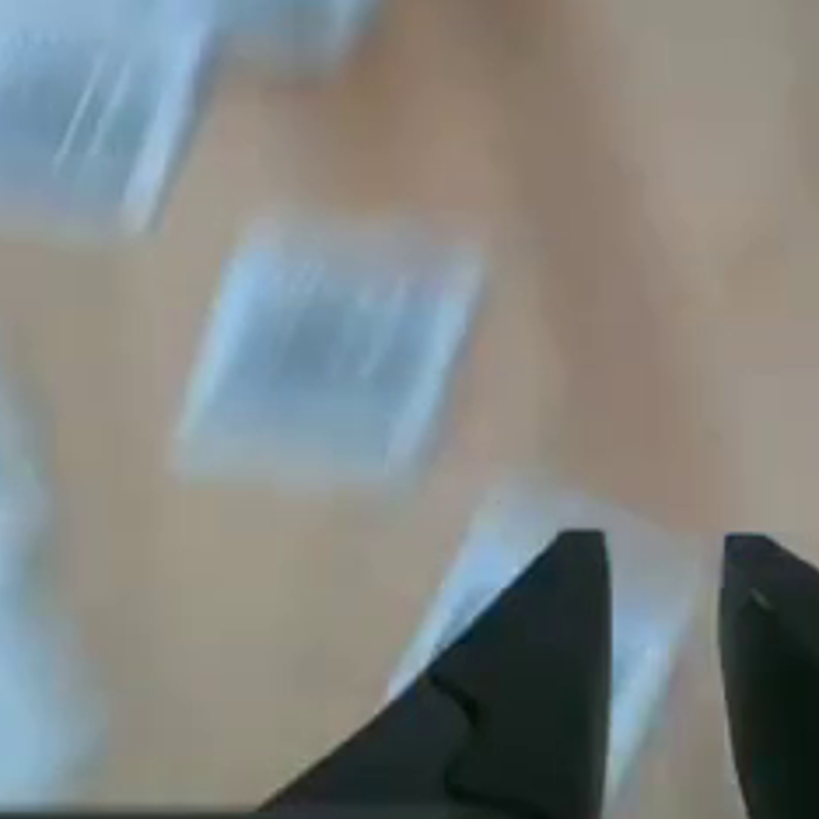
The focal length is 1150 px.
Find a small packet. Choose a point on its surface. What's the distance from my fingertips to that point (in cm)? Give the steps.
Where the fingertips would meet: pixel (696, 572), depth: about 10.9 cm
Small packet: pixel (351, 295), depth: about 25.7 cm
Forward = object depth - fingertip depth = 25.7 - 10.9 = 14.8 cm
Right of the fingertips: about -6.2 cm
Down from the fingertips: about -3.6 cm
Total distance = sqrt(forward^2 + right^2 + down^2) = sqrt(14.8^2 + (-6.2)^2 + (-3.6)^2) = 16.4 cm
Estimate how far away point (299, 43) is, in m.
0.28
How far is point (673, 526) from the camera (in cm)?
24.4
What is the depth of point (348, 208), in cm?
26.6
